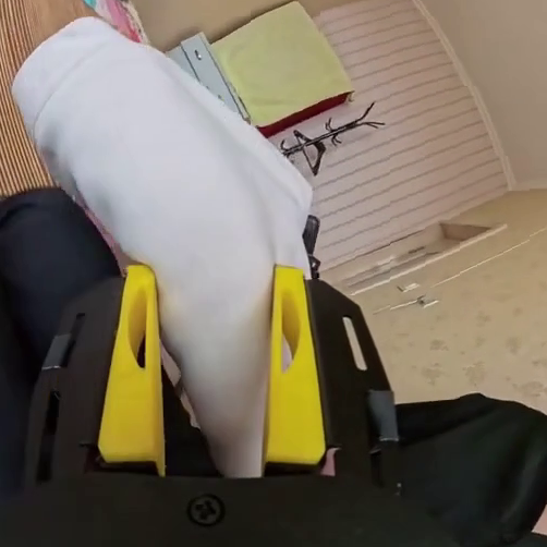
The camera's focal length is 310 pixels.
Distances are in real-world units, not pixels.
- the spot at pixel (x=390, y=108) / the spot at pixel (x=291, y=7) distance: 6.5ft
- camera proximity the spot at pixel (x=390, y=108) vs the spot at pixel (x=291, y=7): the spot at pixel (x=291, y=7)
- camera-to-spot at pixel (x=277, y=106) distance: 12.2ft
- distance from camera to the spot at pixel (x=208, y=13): 9.5ft
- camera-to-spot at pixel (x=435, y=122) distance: 13.1ft
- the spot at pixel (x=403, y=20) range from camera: 11.5ft
